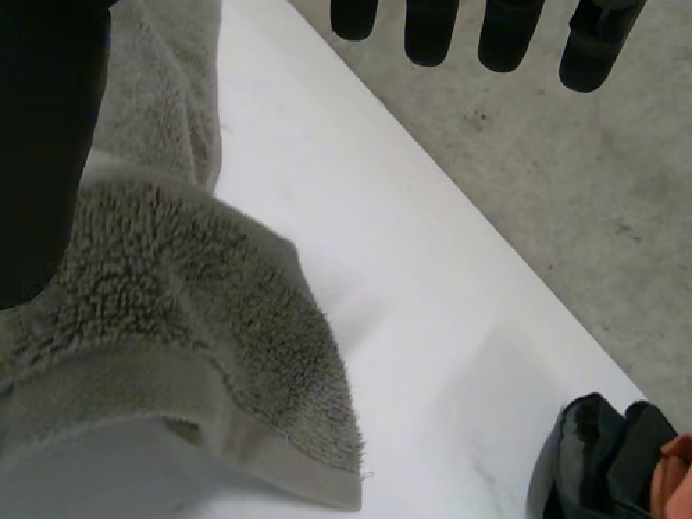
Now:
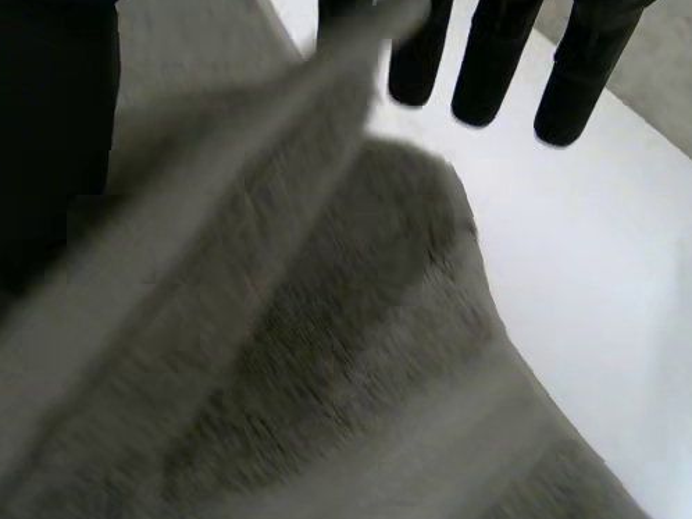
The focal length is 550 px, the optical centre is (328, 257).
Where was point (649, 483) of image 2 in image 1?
[401, 467]
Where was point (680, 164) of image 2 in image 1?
[522, 274]
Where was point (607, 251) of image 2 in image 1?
[425, 314]
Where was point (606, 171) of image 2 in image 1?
[447, 262]
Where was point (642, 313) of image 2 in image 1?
[440, 361]
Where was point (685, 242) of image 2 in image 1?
[501, 326]
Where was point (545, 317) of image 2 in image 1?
[353, 343]
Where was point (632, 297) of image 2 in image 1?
[436, 349]
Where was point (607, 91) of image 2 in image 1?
[475, 208]
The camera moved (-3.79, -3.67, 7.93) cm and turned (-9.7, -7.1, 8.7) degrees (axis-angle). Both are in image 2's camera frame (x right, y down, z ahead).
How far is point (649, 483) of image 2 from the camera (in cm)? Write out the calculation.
Same point in image 1: (401, 467)
Lens distortion: small
Corrected for the turn = (401, 467) rotated by (9.7, 7.1, -8.7) degrees = (490, 352)
Parallax in x = 490 - 649 = -159 px
Pixels from centre = 490 - 328 = 162 px
Depth = (focal length · move right - pixels from centre · move ahead) / parallax = (550 · (-3.79) - 162 · 7.93) / (-159) = (-2084.5 - 1284.66) / (-159) = -3369.16 / (-159) = 21.2 cm
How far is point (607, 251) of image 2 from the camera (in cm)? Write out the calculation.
Same point in image 1: (425, 314)
Lens distortion: small
Corrected for the turn = (425, 314) rotated by (9.7, 7.1, -8.7) degrees = (498, 200)
Parallax in x = 498 - 607 = -109 px
Pixels from centre = 498 - 328 = 170 px
Depth = (focal length · move right - pixels from centre · move ahead) / parallax = (550 · (-3.79) - 170 · 7.93) / (-109) = (-2084.5 - 1348.1) / (-109) = -3432.6 / (-109) = 31.5 cm
